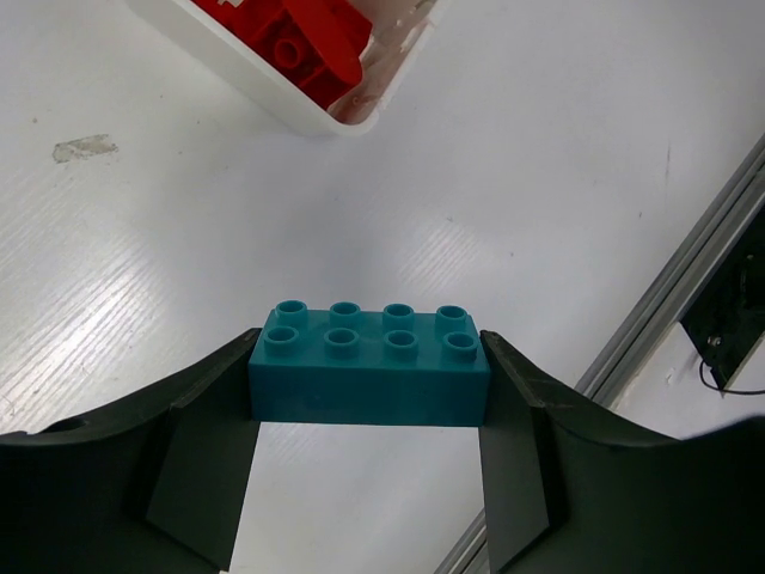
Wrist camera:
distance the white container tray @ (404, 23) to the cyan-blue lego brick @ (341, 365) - 20.5 centimeters.
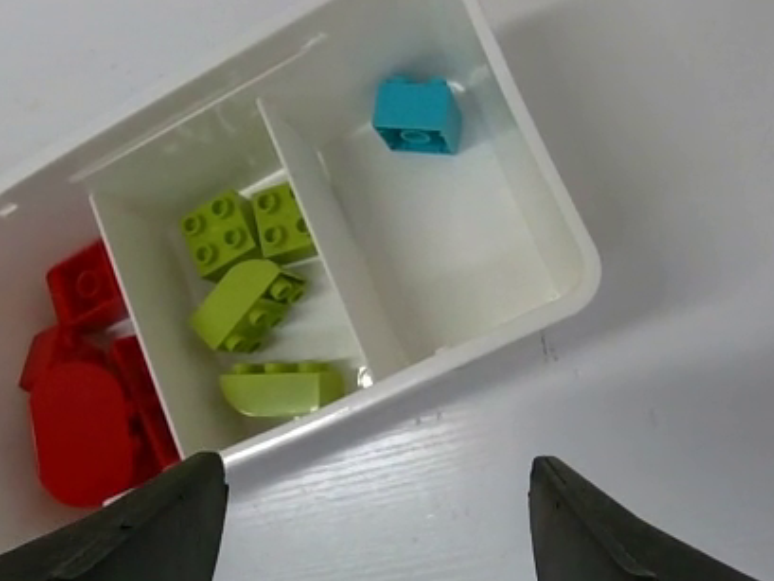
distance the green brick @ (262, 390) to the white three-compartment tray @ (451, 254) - 10.5 centimeters.
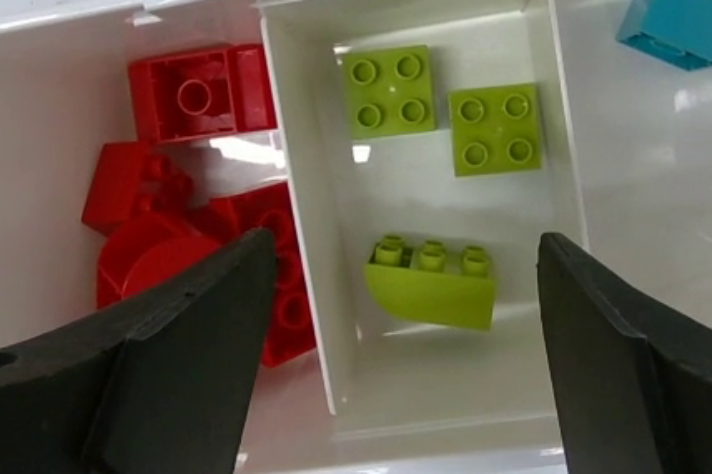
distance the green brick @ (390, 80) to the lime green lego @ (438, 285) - 7.5 centimeters.
